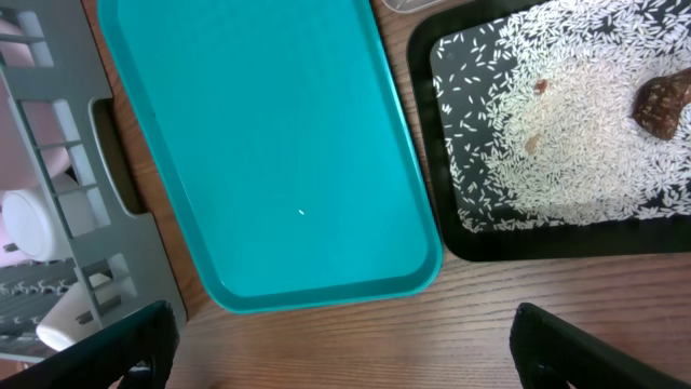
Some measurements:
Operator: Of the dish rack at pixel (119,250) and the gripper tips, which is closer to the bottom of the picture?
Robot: The gripper tips.
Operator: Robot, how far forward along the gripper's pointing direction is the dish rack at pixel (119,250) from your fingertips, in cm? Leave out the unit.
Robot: 28.3
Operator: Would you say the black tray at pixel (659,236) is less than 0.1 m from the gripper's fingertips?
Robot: No.
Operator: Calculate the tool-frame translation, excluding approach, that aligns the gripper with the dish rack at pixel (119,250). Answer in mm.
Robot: left by 274, down by 168
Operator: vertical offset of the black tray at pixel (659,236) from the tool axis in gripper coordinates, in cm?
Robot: down by 6.0
